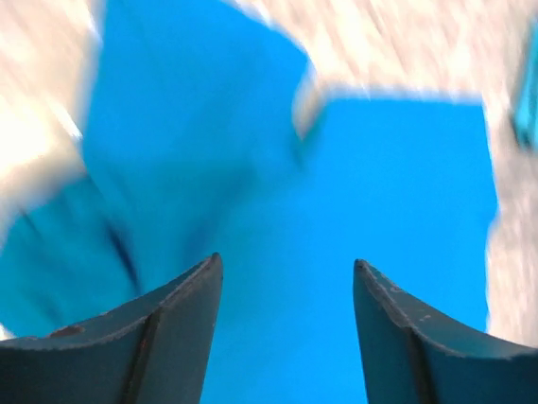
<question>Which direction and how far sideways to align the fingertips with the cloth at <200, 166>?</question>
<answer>Left: 6.9 centimeters</answer>
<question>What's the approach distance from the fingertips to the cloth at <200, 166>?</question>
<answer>12.1 centimeters</answer>
